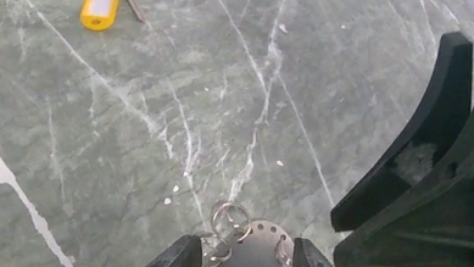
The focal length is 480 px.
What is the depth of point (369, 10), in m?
0.499
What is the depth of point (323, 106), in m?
0.397
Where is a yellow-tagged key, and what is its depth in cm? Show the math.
Pixel: (100, 5)
Endpoints: (85, 1), (116, 9)
Size in pixels = √((116 − 85)² + (9 − 1)²) = 32 px
Actual size ≈ 2.1 cm
Depth = focal length × actual size ÷ size in pixels = 480 × 2.1 ÷ 32 = 31.5 cm
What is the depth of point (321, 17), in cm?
45.1
